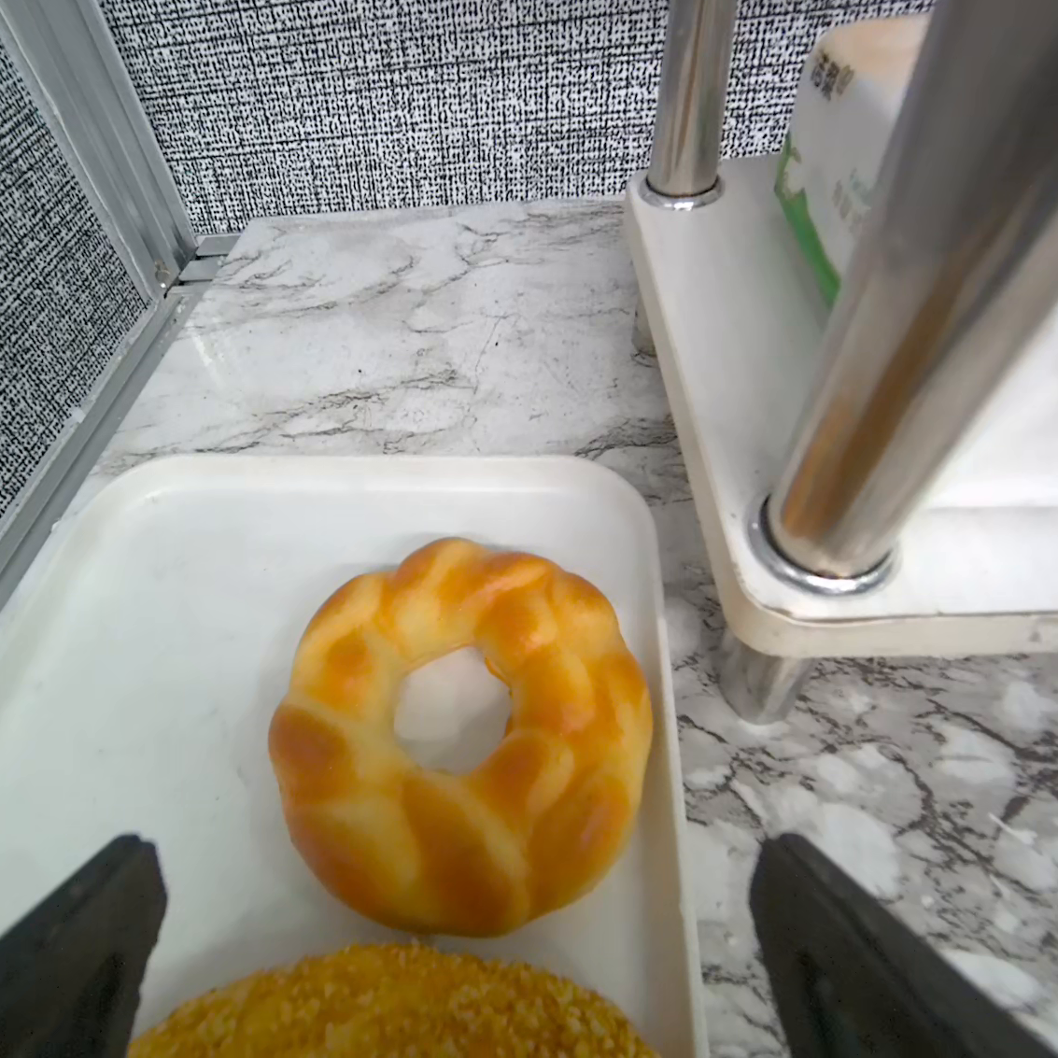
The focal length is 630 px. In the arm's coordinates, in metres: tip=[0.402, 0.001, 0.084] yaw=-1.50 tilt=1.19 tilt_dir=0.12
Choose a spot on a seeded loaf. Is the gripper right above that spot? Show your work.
Seeded loaf: at (389, 1007)
Where the gripper would land: (471, 933)
Gap right in the image ≈ -0.015 m
Gap up in the image ≈ -0.013 m
Image right, in the arm's axes = (cos(yaw), sin(yaw)) = (cos(-1.50), sin(-1.50)) = (0.071, -0.997)
Image up, in the arm's axes = (-sin(yaw), cos(yaw)) = (0.997, 0.071)
Move = gap right * image right + gap up * image up = -0.015 * (0.071, -0.997) + (-0.013) * (0.997, 0.071) = (-0.014, 0.014) m
Goal = tip + move = (0.402, 0.001) + (-0.014, 0.014) = (0.388, 0.015) m
Length of the move = sqrt((-0.014)^2 + 0.014^2) = 0.01980 m
Lined up (within 0.02 m)? 0.01980 < 0.02, so yes
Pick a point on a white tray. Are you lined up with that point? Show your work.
White tray: at (206, 615)
Where the gripper would land: (471, 933)
Gap right in the image ≈ -0.093 m
Gap up in the image ≈ 0.095 m
Image right, in the arm's axes = (cos(yaw), sin(yaw)) = (cos(-1.50), sin(-1.50)) = (0.071, -0.997)
Image up, in the arm's axes = (-sin(yaw), cos(yaw)) = (0.997, 0.071)
Move = gap right * image right + gap up * image up = -0.093 * (0.071, -0.997) + 0.095 * (0.997, 0.071) = (0.088, 0.099) m
Goal = tip + move = (0.402, 0.001) + (0.088, 0.099) = (0.490, 0.100) m
Length of the move = sqrt(0.088^2 + 0.099^2) = 0.132 m
Lined up (within 0.02 m)? 0.132 >= 0.02, so no
